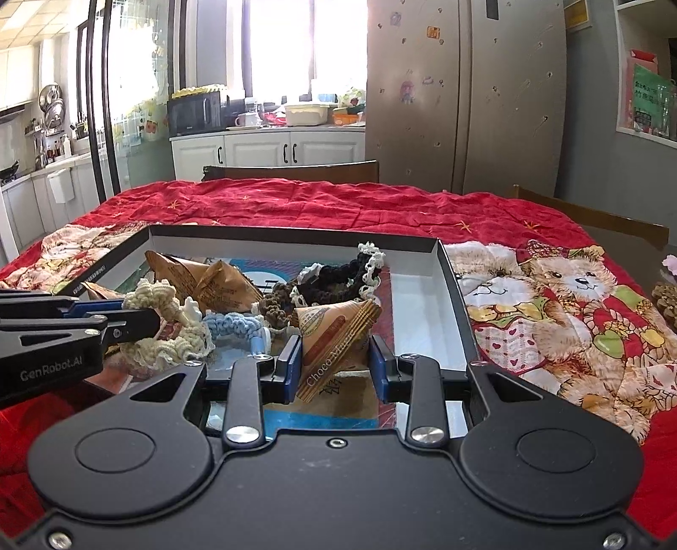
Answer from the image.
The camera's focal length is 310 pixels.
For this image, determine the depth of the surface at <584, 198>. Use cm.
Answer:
Approximately 101.1 centimetres.
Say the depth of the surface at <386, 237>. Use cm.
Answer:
Approximately 29.0 centimetres.
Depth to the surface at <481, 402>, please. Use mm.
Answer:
Approximately 68 millimetres.
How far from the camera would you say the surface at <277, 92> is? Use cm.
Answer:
Approximately 203.2 centimetres.
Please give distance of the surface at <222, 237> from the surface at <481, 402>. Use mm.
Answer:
Approximately 296 millimetres.
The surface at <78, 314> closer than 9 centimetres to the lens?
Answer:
No.
